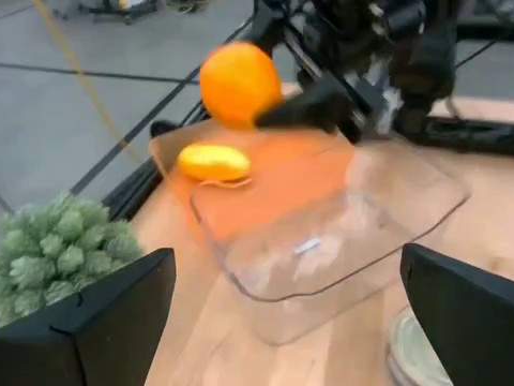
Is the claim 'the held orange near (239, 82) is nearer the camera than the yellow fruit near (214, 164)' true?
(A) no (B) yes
B
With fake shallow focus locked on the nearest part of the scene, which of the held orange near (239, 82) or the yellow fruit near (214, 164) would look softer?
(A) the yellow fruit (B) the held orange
A
